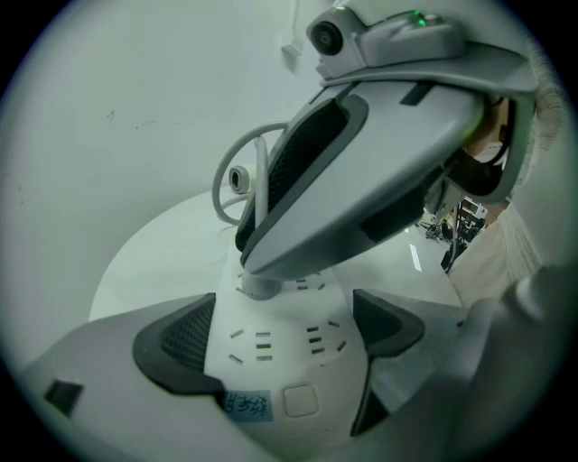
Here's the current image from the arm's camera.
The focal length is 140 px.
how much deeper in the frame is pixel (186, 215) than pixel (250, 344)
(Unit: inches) Roughly 6.8 inches farther from the camera.
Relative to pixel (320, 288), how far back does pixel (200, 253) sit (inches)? Pixel (200, 253) is farther by 2.2 inches.
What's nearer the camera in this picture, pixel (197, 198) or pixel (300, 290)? Pixel (300, 290), it seems.
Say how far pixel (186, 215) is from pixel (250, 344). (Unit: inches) Roughly 10.0 inches.
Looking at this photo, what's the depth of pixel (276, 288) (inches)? Roughly 3.2 inches from the viewpoint.
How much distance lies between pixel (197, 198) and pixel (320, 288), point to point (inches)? Estimated: 13.2 inches.
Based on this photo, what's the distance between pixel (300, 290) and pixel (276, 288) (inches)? Looks like 0.7 inches.
